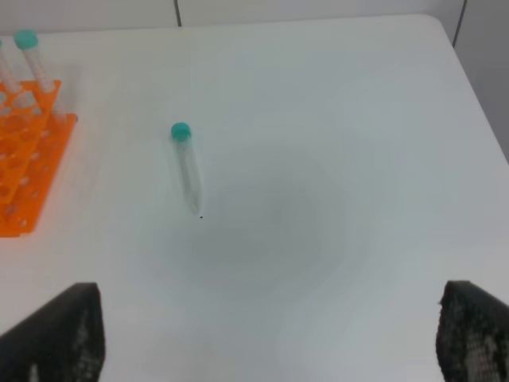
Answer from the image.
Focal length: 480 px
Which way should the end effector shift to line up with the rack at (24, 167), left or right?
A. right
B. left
B
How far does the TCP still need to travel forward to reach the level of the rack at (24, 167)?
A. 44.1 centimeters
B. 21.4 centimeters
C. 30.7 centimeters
C
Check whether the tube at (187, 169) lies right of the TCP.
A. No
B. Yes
A
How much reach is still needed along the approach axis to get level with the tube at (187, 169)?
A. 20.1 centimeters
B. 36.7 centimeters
B
